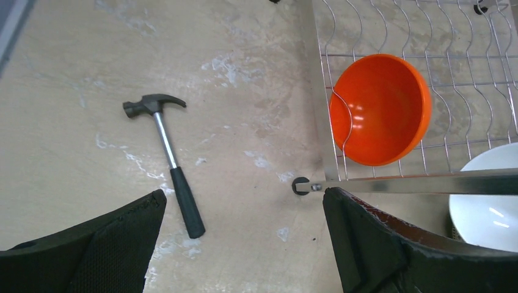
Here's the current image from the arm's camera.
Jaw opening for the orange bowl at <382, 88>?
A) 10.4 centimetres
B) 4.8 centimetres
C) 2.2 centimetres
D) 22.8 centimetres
A) 10.4 centimetres
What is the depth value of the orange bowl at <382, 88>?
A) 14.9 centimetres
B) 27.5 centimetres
B) 27.5 centimetres
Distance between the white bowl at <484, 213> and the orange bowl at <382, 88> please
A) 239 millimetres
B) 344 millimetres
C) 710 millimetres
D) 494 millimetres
A) 239 millimetres
